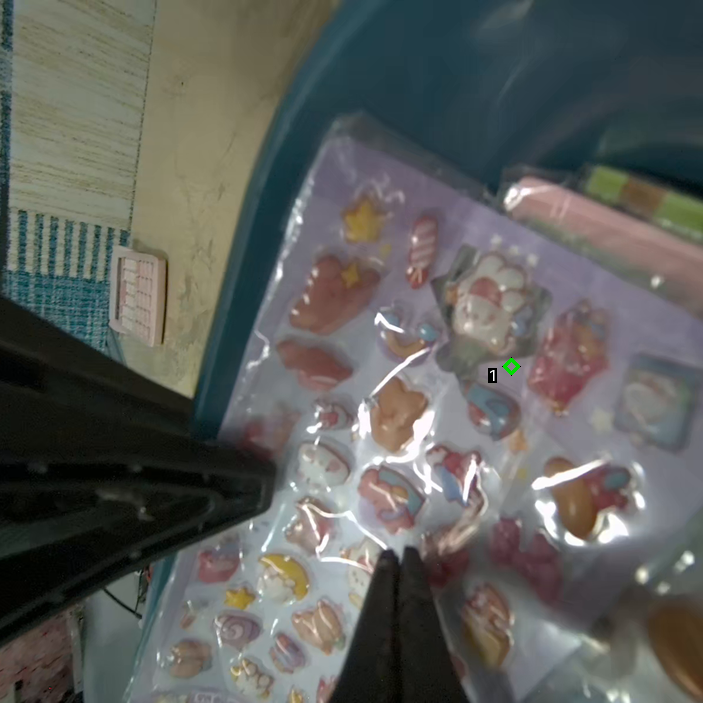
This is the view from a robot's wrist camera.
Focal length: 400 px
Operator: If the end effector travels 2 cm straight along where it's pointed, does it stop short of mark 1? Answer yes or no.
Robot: No.
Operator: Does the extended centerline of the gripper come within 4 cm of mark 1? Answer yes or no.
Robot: No.
